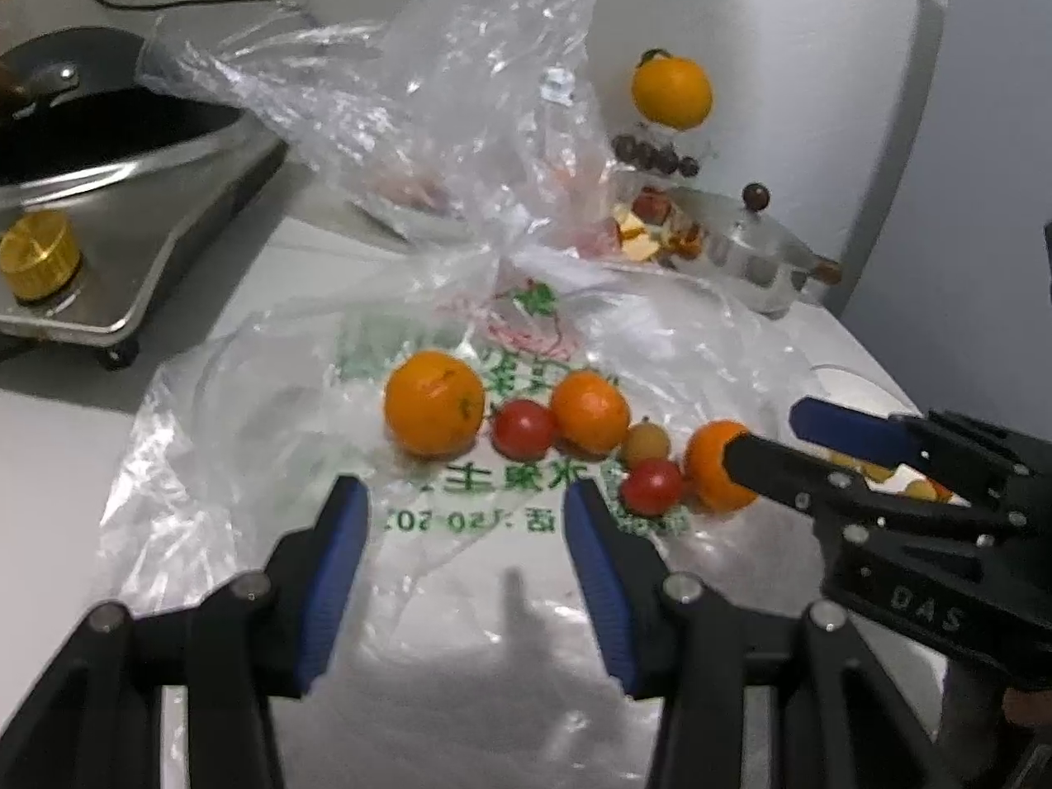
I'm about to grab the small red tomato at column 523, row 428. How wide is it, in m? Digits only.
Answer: 0.03
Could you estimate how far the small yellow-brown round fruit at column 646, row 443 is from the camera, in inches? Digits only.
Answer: 9
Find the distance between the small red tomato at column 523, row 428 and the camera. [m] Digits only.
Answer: 0.22
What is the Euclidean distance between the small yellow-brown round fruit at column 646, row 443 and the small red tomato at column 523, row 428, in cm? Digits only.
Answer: 6
